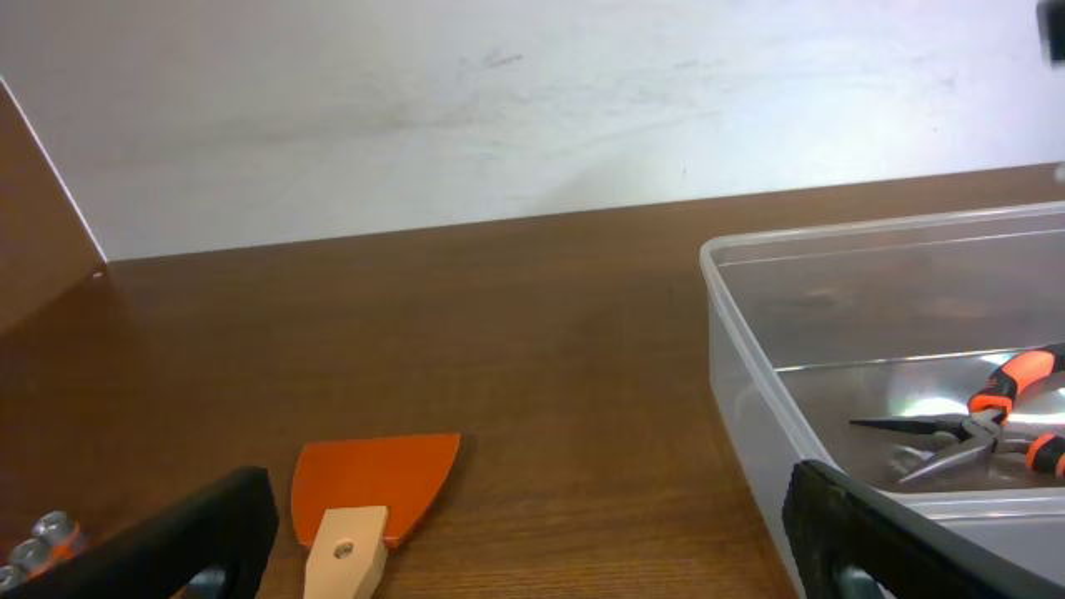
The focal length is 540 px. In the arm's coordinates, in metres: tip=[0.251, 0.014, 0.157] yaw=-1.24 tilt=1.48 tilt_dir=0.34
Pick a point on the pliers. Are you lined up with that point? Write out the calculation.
Pliers: at (977, 431)
Where the gripper would land if lowered straight down: below the image
Gap right in the image: about 0.217 m
Gap up in the image: about 0.139 m
Image right, in the arm's axes = (cos(yaw), sin(yaw)) = (cos(-1.24), sin(-1.24)) = (0.325, -0.946)
Image up, in the arm's axes = (-sin(yaw), cos(yaw)) = (0.946, 0.325)
Move = gap right * image right + gap up * image up = 0.217 * (0.325, -0.946) + 0.139 * (0.946, 0.325) = (0.202, -0.160) m
New position = tip + move = (0.251, 0.014) + (0.202, -0.160) = (0.453, -0.146) m
Length of the move = sqrt(0.202^2 + (-0.160)^2) = 0.258 m
Lined up (within 0.02 m)? 0.258 >= 0.02, so no
